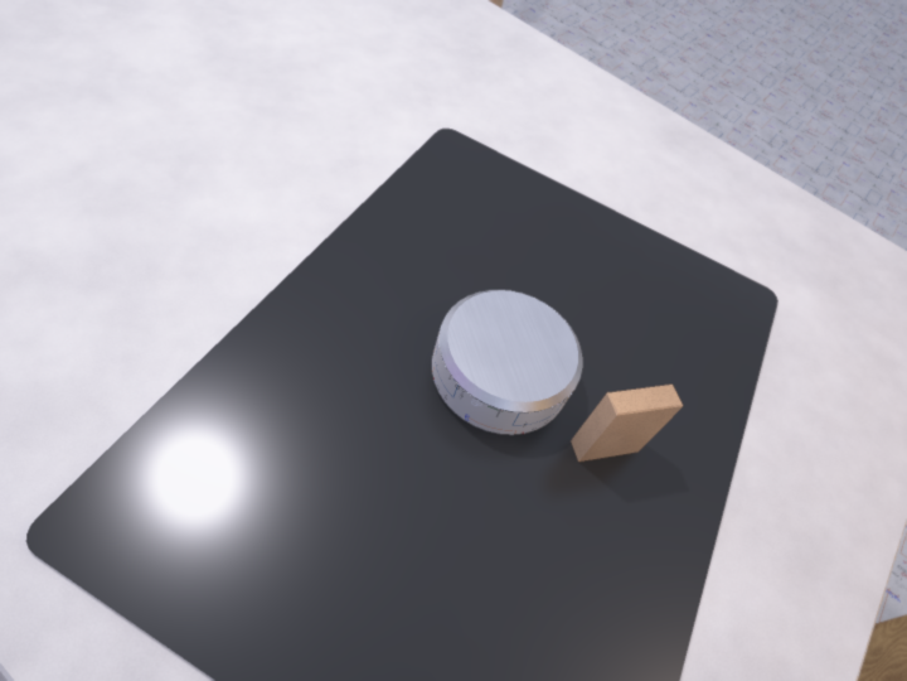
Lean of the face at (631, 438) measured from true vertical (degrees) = 0
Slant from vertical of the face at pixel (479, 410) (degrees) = 0
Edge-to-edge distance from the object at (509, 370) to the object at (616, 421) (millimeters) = 16
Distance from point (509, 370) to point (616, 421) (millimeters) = 63
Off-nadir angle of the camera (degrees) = 37
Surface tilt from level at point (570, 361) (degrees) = 0
